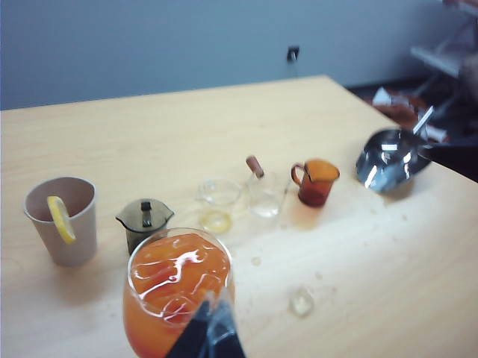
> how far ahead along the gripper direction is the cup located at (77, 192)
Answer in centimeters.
approx. 29.1 cm
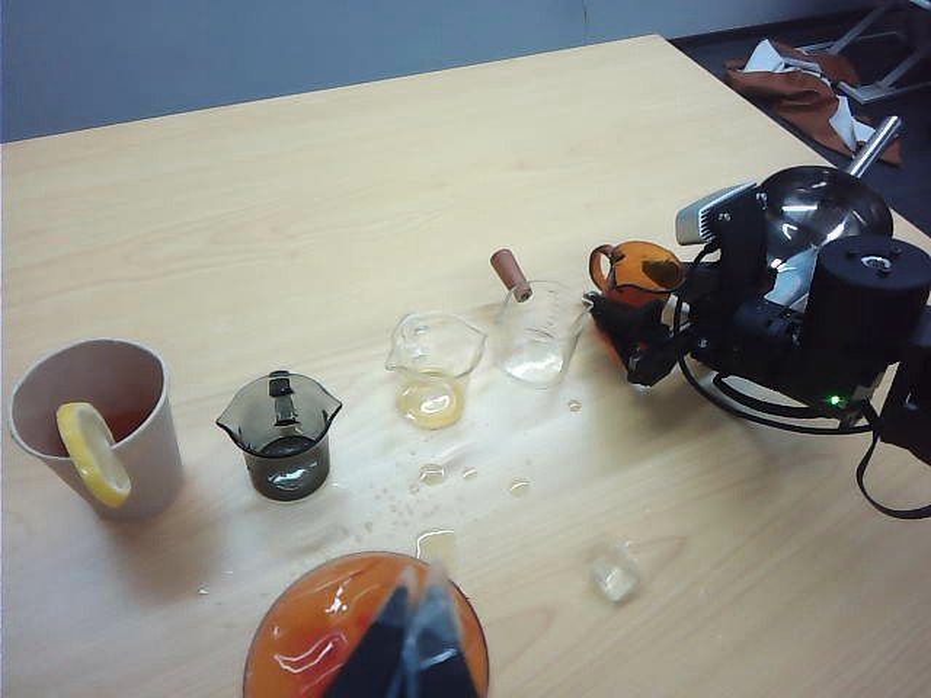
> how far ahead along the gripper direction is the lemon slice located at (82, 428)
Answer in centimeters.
approx. 17.7 cm
